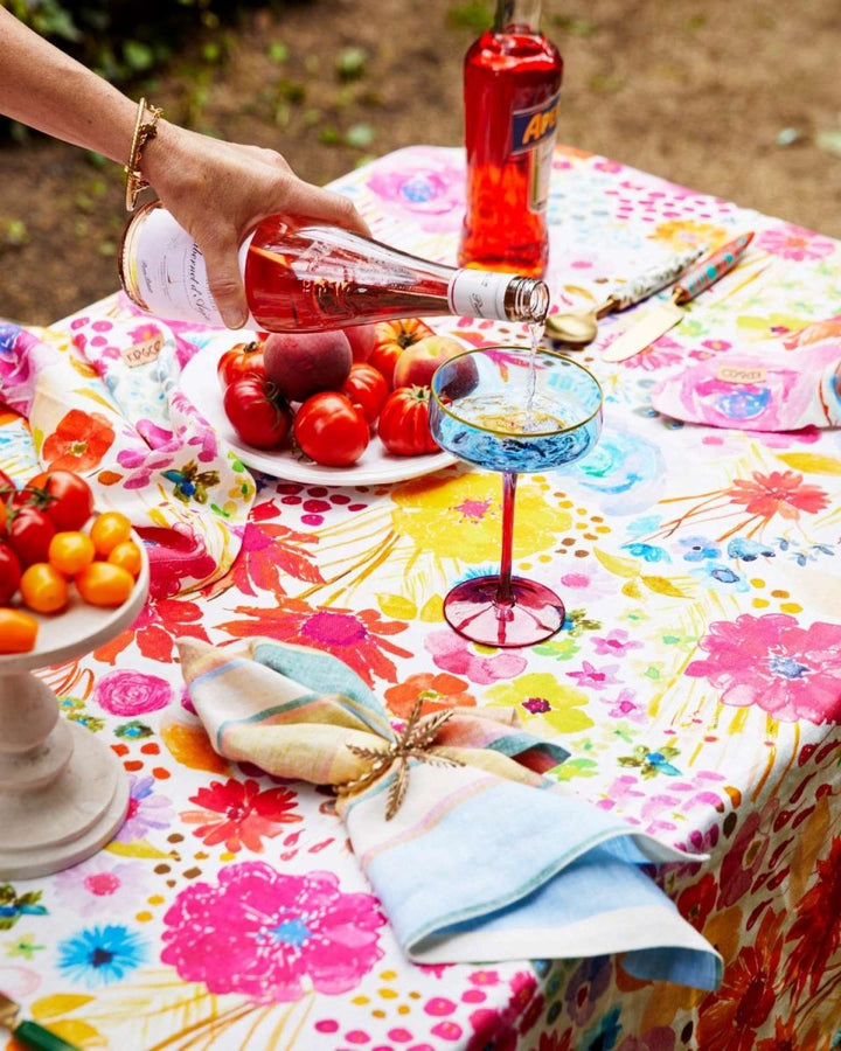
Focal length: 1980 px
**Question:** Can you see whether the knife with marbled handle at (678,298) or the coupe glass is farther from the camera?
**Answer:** knife with marbled handle

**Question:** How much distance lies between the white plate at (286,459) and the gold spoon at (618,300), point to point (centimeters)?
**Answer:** 34

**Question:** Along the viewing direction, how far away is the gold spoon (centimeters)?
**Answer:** 157

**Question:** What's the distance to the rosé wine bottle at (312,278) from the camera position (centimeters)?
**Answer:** 134

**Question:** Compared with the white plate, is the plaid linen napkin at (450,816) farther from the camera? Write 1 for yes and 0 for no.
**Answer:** 0

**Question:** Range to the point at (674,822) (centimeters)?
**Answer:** 111

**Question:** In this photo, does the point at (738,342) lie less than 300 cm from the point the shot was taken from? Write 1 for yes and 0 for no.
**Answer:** 1

